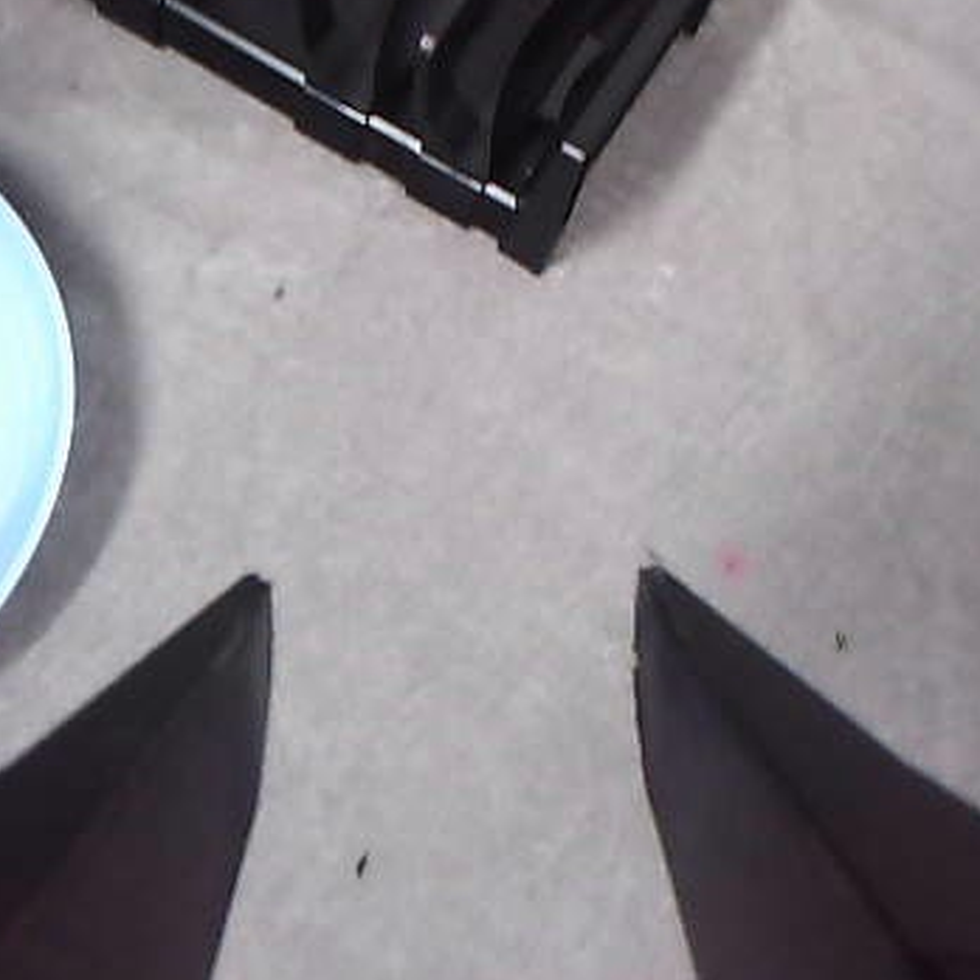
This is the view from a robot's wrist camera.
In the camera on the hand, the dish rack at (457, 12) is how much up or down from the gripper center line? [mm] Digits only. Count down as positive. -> -22
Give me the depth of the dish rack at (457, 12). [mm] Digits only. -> 355
